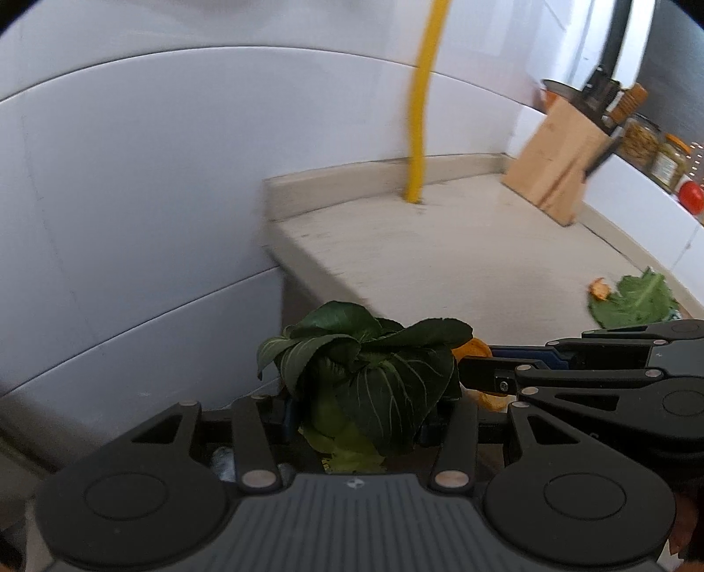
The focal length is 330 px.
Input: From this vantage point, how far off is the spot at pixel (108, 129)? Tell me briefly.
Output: The spot at pixel (108, 129) sits about 0.154 metres away.
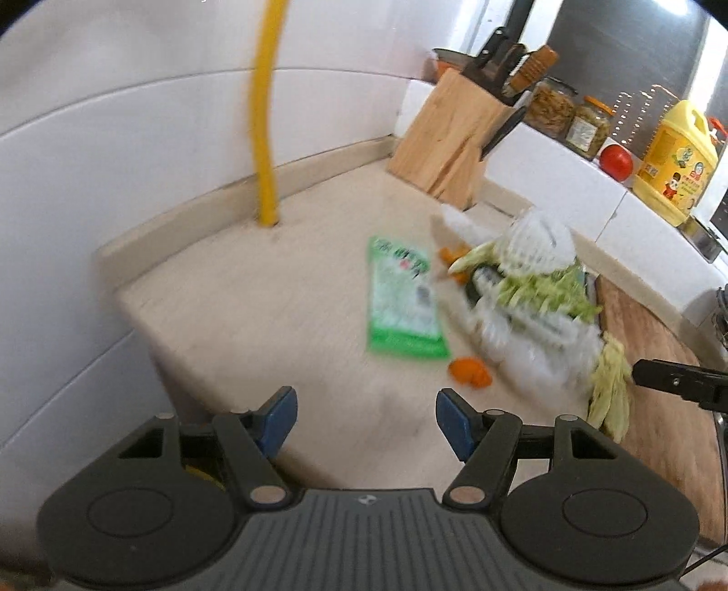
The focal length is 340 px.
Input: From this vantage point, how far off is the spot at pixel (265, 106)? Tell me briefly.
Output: The spot at pixel (265, 106) sits about 0.278 metres away.
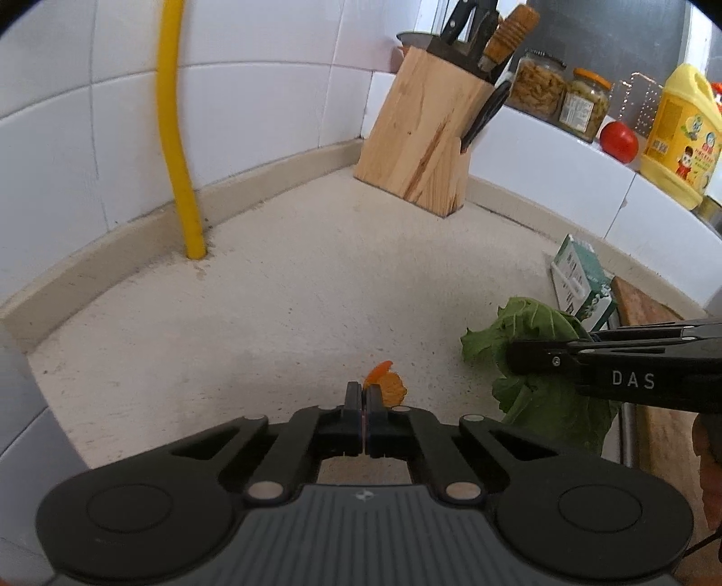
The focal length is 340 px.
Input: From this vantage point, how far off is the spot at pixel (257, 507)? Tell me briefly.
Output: The spot at pixel (257, 507) sits about 0.054 metres away.
